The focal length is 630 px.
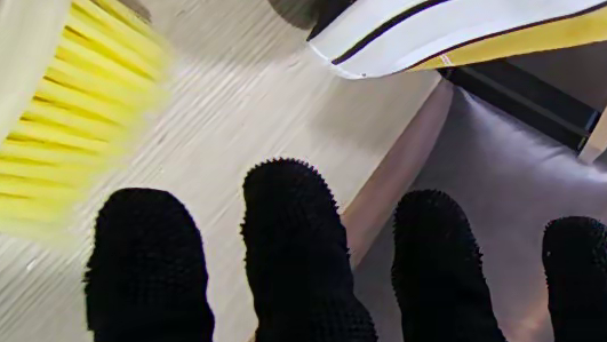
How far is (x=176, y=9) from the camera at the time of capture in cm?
25.3

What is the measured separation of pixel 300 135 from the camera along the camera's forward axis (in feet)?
1.314

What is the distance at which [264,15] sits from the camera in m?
0.304

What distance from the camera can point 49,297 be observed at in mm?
277

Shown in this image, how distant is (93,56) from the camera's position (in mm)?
200

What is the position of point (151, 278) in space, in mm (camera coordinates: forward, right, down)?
(101, -21, 16)

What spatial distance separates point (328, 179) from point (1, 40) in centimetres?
33.4

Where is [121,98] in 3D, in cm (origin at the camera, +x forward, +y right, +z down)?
(21.9, -5.4, -2.2)

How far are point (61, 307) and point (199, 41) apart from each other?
0.399ft

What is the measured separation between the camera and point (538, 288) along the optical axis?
0.503m

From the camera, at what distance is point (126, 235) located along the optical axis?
0.339 ft

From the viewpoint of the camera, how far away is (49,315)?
282mm

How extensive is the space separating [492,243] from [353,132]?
0.529ft

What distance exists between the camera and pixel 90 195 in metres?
0.265

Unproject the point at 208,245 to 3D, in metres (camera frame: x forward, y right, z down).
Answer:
(0.376, -0.050, 0.042)

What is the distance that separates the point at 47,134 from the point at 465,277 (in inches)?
5.27

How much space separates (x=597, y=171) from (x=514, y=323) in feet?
0.546
